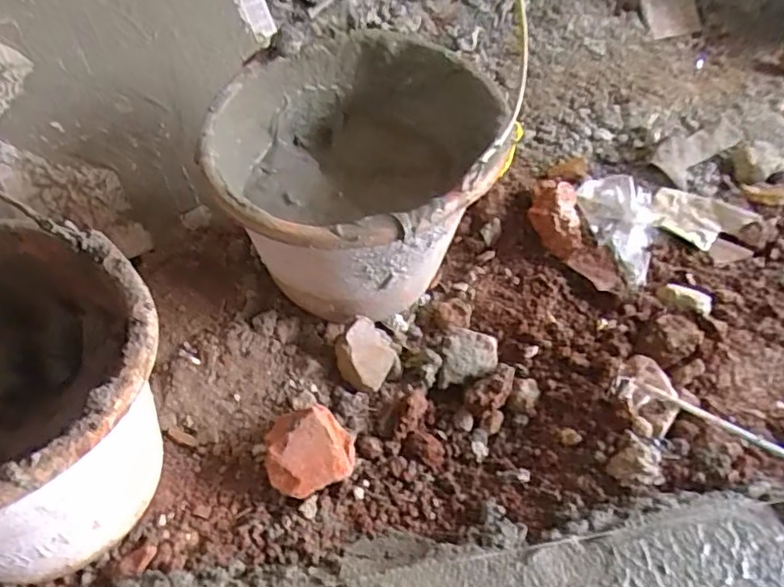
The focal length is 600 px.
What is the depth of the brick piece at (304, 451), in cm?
55.5
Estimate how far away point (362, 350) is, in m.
0.59
